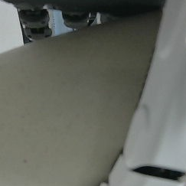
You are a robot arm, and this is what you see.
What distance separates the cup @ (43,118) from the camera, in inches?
Maybe 4.5 in.
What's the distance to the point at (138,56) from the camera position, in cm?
The point at (138,56) sits about 10.8 cm away.
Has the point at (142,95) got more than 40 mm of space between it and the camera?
yep
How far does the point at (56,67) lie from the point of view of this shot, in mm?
Around 118 mm.
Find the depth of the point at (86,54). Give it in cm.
I'd say 11.6 cm.
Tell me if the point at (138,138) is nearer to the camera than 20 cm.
yep
